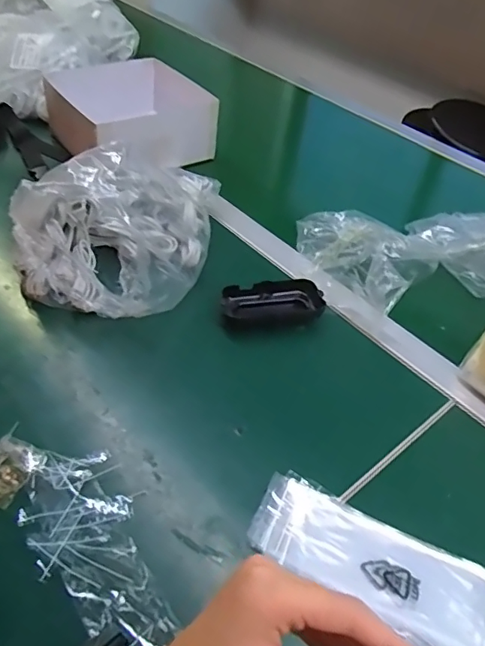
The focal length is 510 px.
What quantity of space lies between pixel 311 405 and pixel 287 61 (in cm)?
183.5

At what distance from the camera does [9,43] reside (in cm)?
80.2

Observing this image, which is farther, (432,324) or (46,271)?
(432,324)

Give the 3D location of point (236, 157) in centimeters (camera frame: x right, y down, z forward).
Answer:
(-2.5, -71.1, 217.1)

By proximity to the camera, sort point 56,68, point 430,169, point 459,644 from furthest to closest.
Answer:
point 430,169
point 56,68
point 459,644

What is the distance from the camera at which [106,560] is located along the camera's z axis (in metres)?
0.374

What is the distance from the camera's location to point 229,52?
1851 mm

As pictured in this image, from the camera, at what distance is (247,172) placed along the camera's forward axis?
225.4 centimetres

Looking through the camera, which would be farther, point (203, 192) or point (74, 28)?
point (74, 28)

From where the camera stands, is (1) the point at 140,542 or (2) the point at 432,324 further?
(2) the point at 432,324

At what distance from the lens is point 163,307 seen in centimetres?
56.0

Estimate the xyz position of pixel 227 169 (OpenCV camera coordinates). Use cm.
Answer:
(-6.8, -66.3, 219.1)

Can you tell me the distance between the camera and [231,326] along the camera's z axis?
56.2cm

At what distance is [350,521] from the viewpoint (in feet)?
1.376

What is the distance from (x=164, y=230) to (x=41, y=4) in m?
0.793

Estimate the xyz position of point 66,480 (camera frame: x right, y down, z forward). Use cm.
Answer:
(-14.3, 12.8, 41.2)

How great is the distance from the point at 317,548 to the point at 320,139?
216.1 centimetres

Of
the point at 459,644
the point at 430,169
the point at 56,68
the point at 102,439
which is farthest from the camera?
the point at 430,169

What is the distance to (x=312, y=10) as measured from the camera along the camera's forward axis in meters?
1.922

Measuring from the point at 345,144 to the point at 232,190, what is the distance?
1.715ft

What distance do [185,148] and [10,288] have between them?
1.105ft

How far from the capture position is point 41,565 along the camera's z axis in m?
0.353

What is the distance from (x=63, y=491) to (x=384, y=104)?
212.8cm
